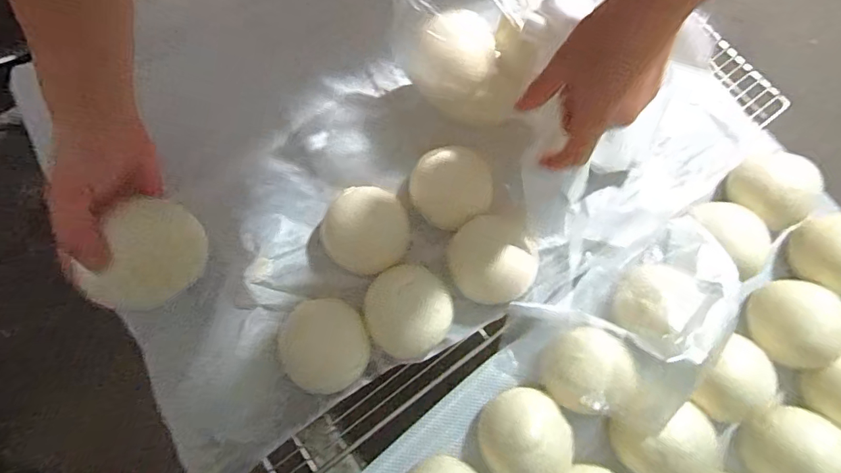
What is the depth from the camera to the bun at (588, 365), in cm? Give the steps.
Edge pixels: (539, 370), (635, 371)
Real size across the view ~ 8.9 cm
Size in pixels = sqrt((635 - 539)**2 + (371 - 370)**2) = 96 px
Focal length ~ 430 px
Distance = focal length * real size / size in pixels = 430 * 8.9 / 96 = 39.9 cm
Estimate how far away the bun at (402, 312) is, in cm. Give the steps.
Edge pixels: (408, 264), (408, 361)
Real size across the view ~ 9.1 cm
Size in pixels = 361 - 264 = 97 px
Distance = focal length * real size / size in pixels = 430 * 9.1 / 97 = 40.3 cm
